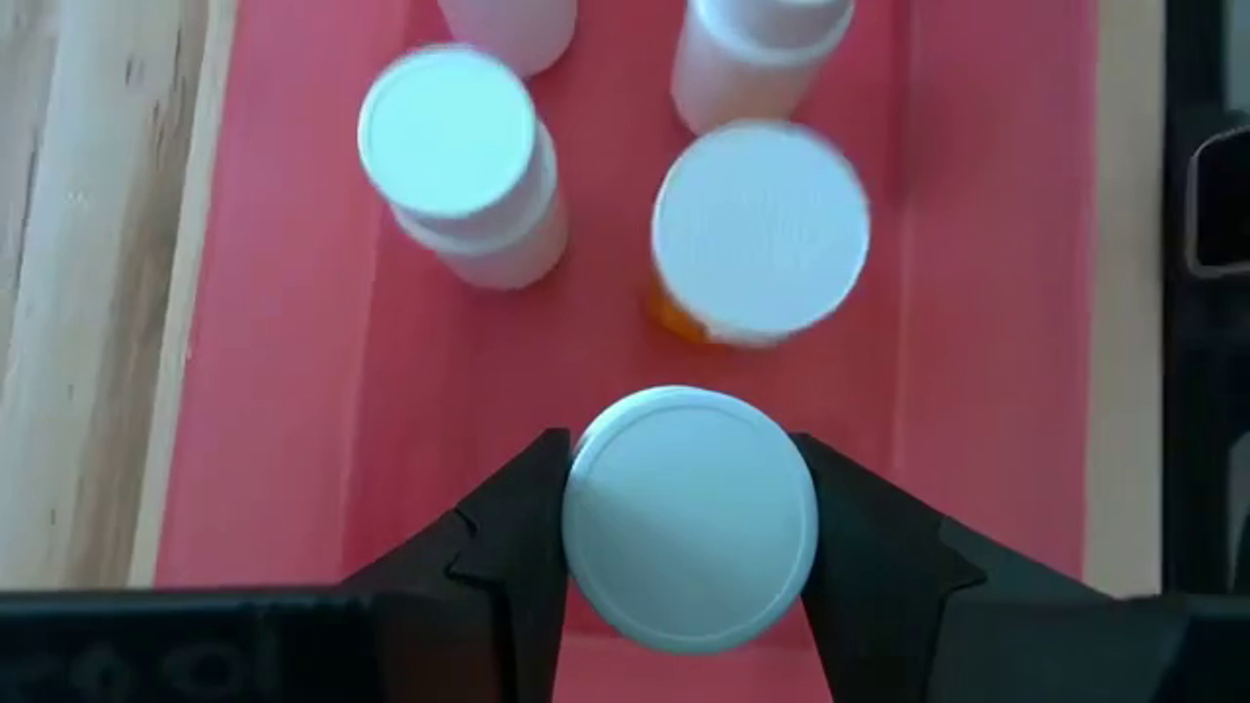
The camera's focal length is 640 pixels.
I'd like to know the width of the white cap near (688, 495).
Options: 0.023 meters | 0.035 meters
0.035 meters
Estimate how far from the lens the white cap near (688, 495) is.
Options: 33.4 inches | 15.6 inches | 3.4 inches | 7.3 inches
3.4 inches
